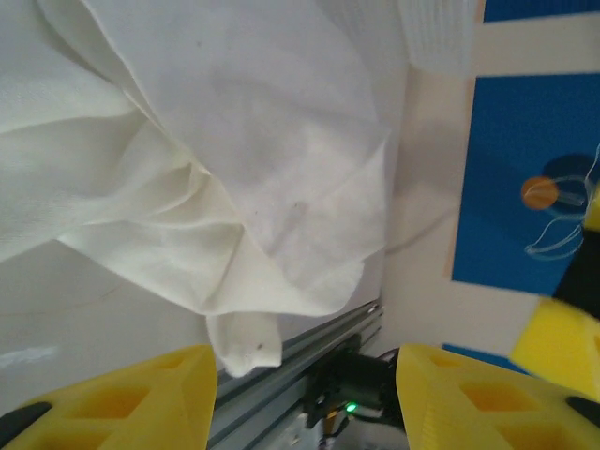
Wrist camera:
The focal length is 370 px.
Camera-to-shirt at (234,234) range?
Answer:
17.9 centimetres.
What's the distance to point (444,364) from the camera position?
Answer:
7.8 centimetres.
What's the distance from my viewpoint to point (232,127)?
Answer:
13.1 centimetres.
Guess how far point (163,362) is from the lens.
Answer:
8.1 centimetres.
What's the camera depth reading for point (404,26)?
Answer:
60.5 centimetres.
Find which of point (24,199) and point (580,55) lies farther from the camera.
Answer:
Point (580,55).
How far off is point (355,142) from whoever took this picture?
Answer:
16.1 centimetres.
